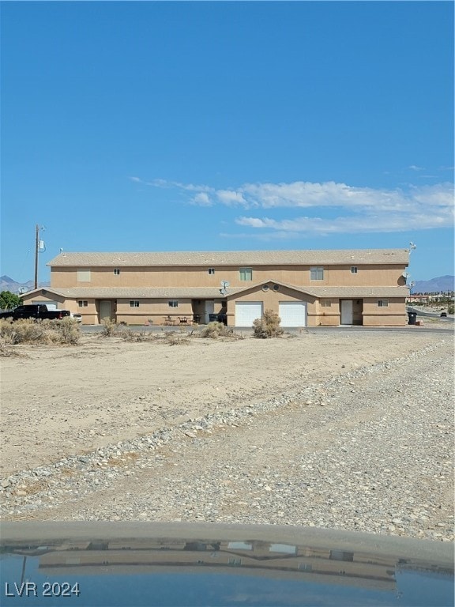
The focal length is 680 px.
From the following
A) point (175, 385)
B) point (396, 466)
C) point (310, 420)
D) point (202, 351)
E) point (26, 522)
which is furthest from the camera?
point (202, 351)

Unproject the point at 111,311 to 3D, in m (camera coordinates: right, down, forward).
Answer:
(-10.19, 0.66, 60.06)

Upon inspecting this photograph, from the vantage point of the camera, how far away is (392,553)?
20.0 ft

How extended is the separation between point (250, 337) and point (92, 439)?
28.4 meters

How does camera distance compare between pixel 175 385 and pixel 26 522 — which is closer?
pixel 26 522

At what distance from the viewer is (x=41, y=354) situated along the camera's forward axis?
27.3 metres

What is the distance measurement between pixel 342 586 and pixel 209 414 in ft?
31.9

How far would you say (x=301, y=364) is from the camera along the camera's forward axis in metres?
24.3

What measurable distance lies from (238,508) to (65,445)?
14.3ft

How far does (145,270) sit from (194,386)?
43440 millimetres

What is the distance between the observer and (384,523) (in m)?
7.50

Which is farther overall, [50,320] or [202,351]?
[50,320]

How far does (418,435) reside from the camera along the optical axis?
12.8m

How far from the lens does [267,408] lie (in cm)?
1568

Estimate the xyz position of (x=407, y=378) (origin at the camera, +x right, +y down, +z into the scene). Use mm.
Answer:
(5650, 2372, 21453)

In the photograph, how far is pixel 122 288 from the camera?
60.8 metres

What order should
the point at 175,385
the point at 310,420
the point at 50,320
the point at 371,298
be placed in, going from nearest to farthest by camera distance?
the point at 310,420
the point at 175,385
the point at 50,320
the point at 371,298

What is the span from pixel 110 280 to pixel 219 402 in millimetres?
46505

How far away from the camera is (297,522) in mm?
7484

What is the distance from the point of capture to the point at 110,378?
19.5m

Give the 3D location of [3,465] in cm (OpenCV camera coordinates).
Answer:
(-330, 239, 1006)

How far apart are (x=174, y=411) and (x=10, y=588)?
1004cm

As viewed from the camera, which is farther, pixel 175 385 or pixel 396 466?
pixel 175 385
